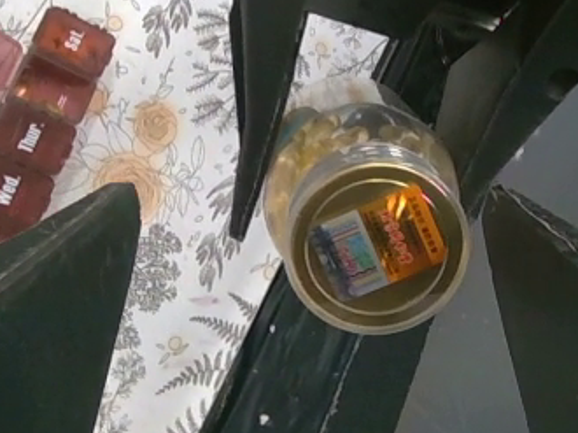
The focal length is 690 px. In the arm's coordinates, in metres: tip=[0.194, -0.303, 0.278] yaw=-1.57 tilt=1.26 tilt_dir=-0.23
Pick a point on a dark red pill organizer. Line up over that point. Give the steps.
Dark red pill organizer: pixel (48, 81)
Going straight down, the gripper lands at: (311, 201)
Gap right in the picture: about -0.007 m
Gap up in the picture: about 0.096 m
Picture right, in the arm's axes = (cos(yaw), sin(yaw)) = (cos(-1.57), sin(-1.57)) = (0.001, -1.000)
Picture up, in the arm's axes = (-sin(yaw), cos(yaw)) = (1.000, 0.001)
Move = gap right * picture right + gap up * picture up = -0.007 * (0.001, -1.000) + 0.096 * (1.000, 0.001) = (0.096, 0.007) m
Target = tip + move = (0.194, -0.303) + (0.096, 0.007) = (0.290, -0.296) m
Distance to move = sqrt(0.096^2 + 0.007^2) = 0.096 m
Lined up before moving (within 0.02 m)? 0.096 >= 0.02, so no
